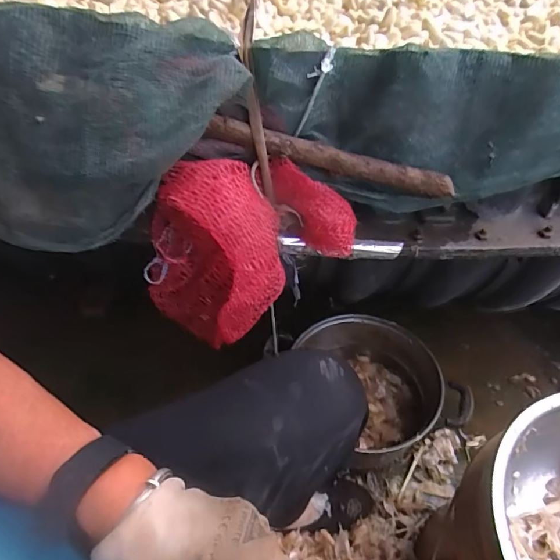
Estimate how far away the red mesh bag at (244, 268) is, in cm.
47.0
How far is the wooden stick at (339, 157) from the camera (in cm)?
45.4
